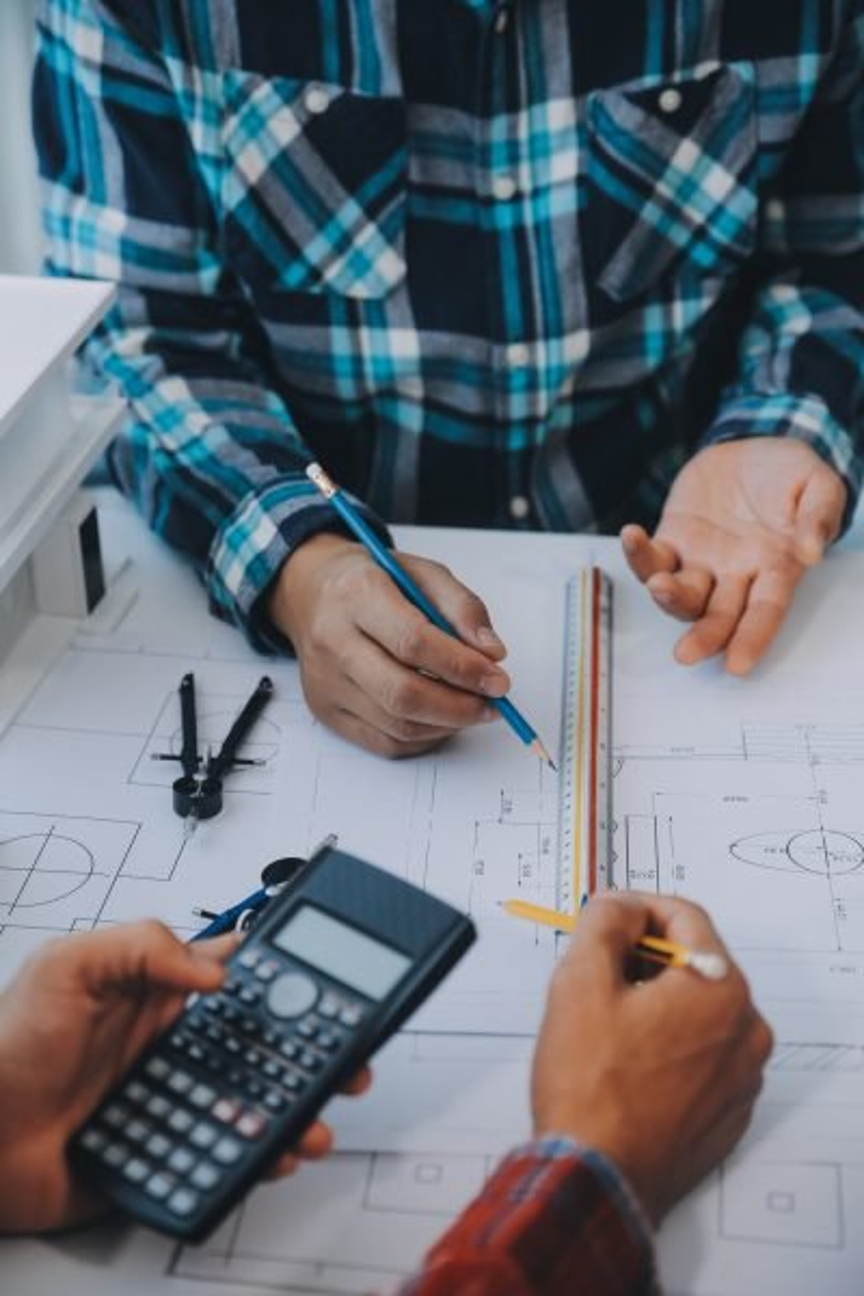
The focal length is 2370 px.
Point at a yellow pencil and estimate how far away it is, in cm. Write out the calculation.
Position in the image: (642, 947)
Edges: (502, 903), (726, 970)
Span in pixels = √((726 - 502)² + (970 - 903)²) = 234 px
True span ≈ 10.0 cm
Depth = focal length × true span / span in pixels = 2370 × 10.0 / 234 = 101.3 cm
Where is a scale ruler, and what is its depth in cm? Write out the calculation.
Position in the image: (584, 744)
Edges: (575, 912), (592, 567)
Span in pixels = √((592 - 575)² + (912 - 567)²) = 345 px
True span ≈ 17.7 cm
Depth = focal length × true span / span in pixels = 2370 × 17.7 / 345 = 121.6 cm
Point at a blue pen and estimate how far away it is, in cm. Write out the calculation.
Position in the image: (415, 597)
Edges: (309, 465), (554, 767)
Span in pixels = √((554 - 309)² + (767 - 465)²) = 389 px
True span ≈ 20.2 cm
Depth = focal length × true span / span in pixels = 2370 × 20.2 / 389 = 123.1 cm
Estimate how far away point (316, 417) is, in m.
1.48
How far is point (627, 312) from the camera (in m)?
1.46
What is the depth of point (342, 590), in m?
1.24
